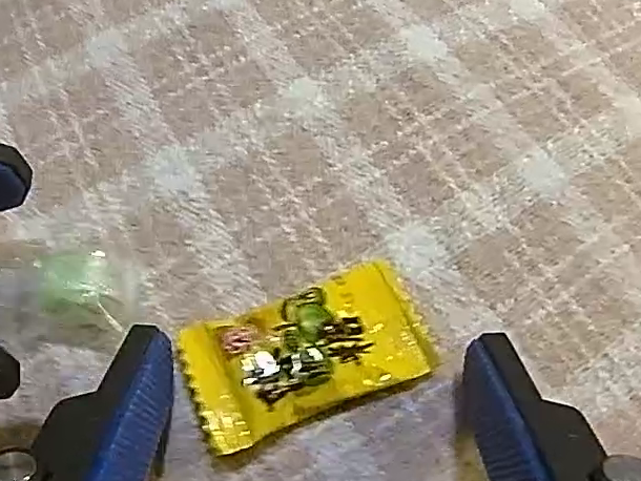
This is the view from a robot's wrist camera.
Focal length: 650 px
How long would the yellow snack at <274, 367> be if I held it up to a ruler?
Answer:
I'd say 1.9 in.
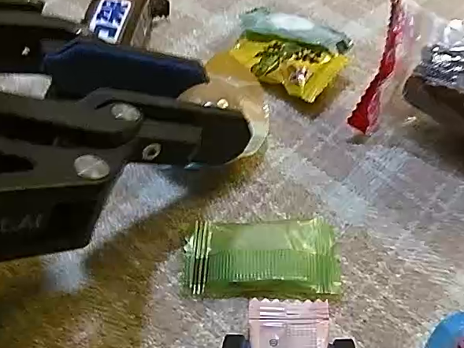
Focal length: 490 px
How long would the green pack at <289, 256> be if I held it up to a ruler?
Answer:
I'd say 1.8 in.
